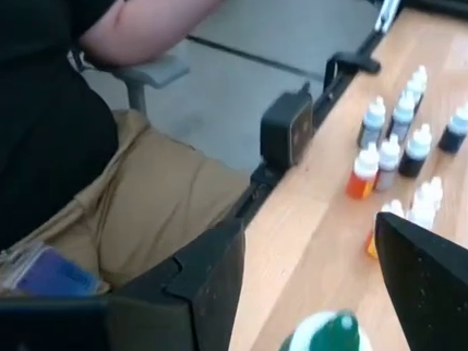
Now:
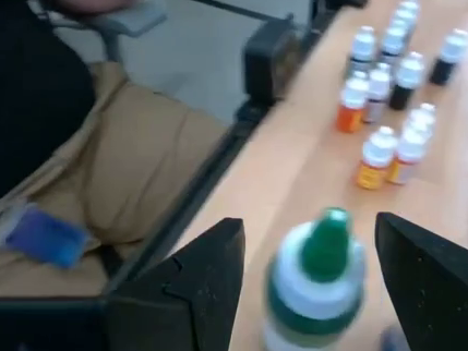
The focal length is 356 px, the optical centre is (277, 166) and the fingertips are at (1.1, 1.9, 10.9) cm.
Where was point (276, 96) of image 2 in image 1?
[291, 162]
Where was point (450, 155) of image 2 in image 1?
[458, 226]
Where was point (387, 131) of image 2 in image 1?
[397, 203]
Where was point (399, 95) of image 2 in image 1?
[409, 165]
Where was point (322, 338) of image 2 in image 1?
out of view
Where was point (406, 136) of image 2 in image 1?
[414, 209]
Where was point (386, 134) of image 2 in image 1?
[396, 206]
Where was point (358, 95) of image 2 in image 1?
[369, 166]
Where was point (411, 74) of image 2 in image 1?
[421, 146]
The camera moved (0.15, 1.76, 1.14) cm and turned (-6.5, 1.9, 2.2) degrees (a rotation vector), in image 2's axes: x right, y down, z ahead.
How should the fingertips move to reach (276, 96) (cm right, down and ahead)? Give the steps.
Match in image 1: (291, 162)
Lens distortion: small
Corrected for the turn = (291, 162) rotated by (6.5, -1.9, -2.2) degrees = (278, 121)
Parallax in y = 121 - 96 = 25 px
Pixels from centre = 121 - 166 = -45 px
Depth = (focal length * move down - pixels from centre * move ahead) / parallax = (356 * 1.76 - (-45) * 1.14) / 25 = (626.56 - (-51.3)) / 25 = 677.86 / 25 = 27.1 cm
Right of the camera = (x - centre x) * depth / focal length = (276 - 277) * 27.1 / 356 = -0.1 cm
Down from the camera = (y - centre y) * depth / focal length = (96 - 166) * 27.1 / 356 = -5.3 cm
From the fingertips = (right, down, depth) - fingertips = (-0.1, -5.3, 27.1) - (1.1, 1.9, 10.9) = (-1.2, -7.2, 16.2) cm
Between the fingers? no
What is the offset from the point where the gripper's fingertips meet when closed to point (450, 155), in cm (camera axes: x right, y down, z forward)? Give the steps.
Match in image 1: (458, 226)
Lens distortion: small
Corrected for the turn = (458, 226) rotated by (6.5, -1.9, -2.2) degrees = (443, 178)
Parallax in y = 178 - 155 = 23 px
Pixels from centre = 178 - 166 = 12 px
Depth = (focal length * move down - pixels from centre * move ahead) / parallax = (356 * 1.76 - 12 * 1.14) / 23 = (626.56 - 13.68) / 23 = 612.88 / 23 = 26.6 cm
Right of the camera = (x - centre x) * depth / focal length = (450 - 277) * 26.6 / 356 = 12.9 cm
Down from the camera = (y - centre y) * depth / focal length = (155 - 166) * 26.6 / 356 = -0.8 cm
From the fingertips = (right, down, depth) - fingertips = (12.9, -0.8, 26.6) - (1.1, 1.9, 10.9) = (11.8, -2.7, 15.7) cm
Between the fingers? no
